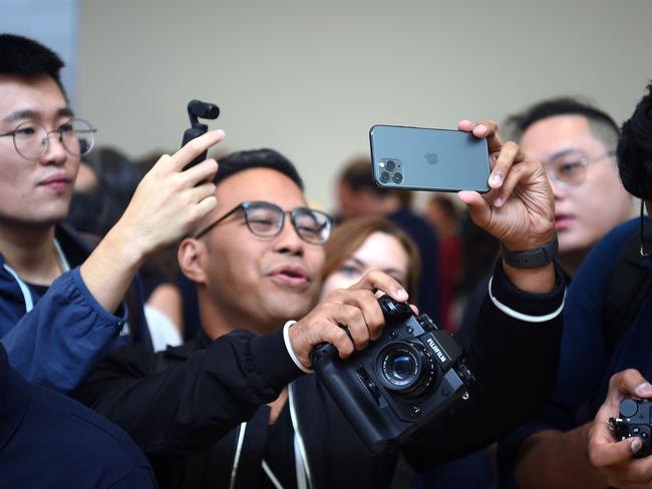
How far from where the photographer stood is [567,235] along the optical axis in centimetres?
215

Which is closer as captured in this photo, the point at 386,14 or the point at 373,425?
the point at 373,425

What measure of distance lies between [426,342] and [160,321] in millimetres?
1240

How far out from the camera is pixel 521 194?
144cm

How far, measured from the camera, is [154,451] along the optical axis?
1400mm

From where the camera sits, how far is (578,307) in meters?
1.62

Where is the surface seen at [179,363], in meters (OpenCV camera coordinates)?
(-0.26, 0.21, 1.61)

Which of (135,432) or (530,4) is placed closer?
(135,432)

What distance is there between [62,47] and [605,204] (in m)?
3.69

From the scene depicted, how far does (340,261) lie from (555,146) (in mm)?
603

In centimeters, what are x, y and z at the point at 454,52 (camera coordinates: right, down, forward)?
(69, -102, 482)

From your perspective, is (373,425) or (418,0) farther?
(418,0)

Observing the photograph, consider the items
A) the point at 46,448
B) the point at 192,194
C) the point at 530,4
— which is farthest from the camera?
the point at 530,4

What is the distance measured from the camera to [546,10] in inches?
177

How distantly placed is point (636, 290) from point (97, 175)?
185 cm

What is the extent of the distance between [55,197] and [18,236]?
0.12 metres

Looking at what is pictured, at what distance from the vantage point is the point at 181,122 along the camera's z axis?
4.94 meters

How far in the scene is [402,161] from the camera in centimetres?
136

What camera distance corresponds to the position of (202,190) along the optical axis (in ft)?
4.88

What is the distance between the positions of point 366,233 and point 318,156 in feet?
9.19

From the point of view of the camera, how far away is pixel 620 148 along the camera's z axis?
1.42 m

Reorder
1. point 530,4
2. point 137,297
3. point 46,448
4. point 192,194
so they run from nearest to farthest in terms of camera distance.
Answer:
point 46,448 → point 192,194 → point 137,297 → point 530,4

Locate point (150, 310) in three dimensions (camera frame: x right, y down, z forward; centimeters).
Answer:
(-47, 18, 244)
